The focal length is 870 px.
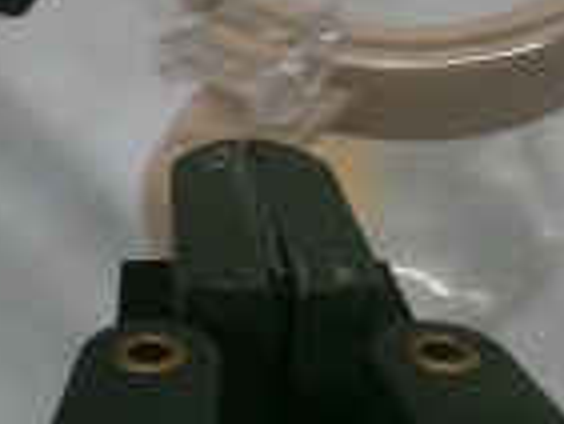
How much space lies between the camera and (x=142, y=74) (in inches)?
9.64

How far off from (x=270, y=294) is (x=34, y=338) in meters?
0.14

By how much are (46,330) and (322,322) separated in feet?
0.47

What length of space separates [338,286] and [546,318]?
13.2 centimetres

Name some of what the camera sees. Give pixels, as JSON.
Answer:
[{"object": "clasp", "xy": [250, 54]}]

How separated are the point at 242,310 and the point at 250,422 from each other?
0.01 m

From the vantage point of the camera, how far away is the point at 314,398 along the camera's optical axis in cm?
7.8

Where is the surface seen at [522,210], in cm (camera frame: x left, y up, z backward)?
(-5.5, 0.1, -21.0)

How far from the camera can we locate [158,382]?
0.07m

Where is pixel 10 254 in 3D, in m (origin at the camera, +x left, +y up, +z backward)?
(0.070, -0.011, -0.217)

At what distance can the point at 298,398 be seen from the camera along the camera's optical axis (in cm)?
7.8

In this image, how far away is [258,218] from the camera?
0.289 ft

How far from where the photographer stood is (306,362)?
77mm

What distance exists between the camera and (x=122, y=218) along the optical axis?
0.22 meters

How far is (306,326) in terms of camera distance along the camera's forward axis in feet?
0.25
